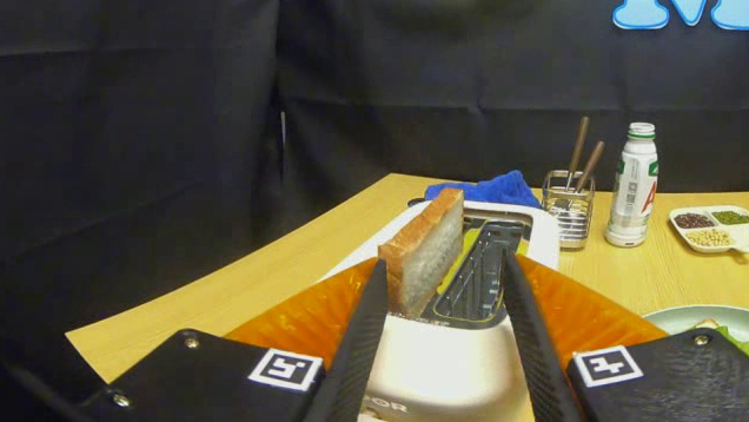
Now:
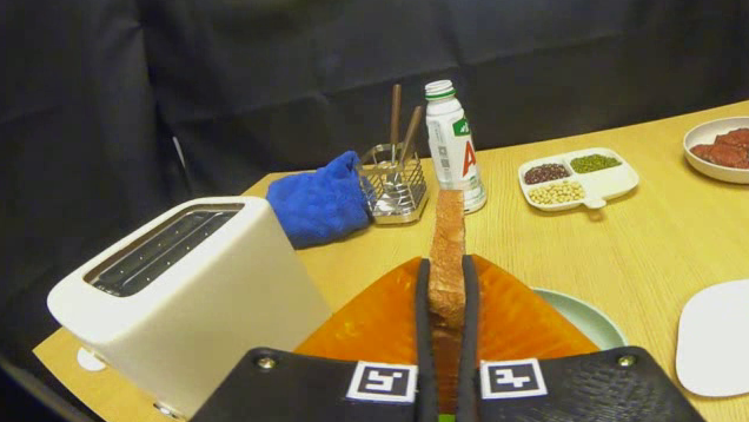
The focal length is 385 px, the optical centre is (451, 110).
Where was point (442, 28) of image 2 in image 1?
[613, 71]
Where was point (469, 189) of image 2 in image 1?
[640, 225]
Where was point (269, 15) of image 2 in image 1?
[437, 16]
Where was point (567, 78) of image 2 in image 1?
[712, 137]
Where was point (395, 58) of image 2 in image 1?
[561, 89]
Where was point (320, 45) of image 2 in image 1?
[490, 59]
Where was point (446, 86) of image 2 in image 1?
[649, 129]
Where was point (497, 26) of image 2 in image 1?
[666, 77]
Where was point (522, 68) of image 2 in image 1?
[678, 121]
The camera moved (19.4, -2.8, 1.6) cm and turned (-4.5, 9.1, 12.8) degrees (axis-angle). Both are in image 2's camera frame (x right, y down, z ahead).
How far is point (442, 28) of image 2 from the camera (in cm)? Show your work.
Same point in image 1: (613, 71)
Lens distortion: too large to triangulate
Depth by eye ~ 71.7 cm
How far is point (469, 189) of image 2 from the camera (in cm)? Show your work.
Same point in image 1: (640, 225)
Lens distortion: too large to triangulate
Depth by eye ~ 51.7 cm
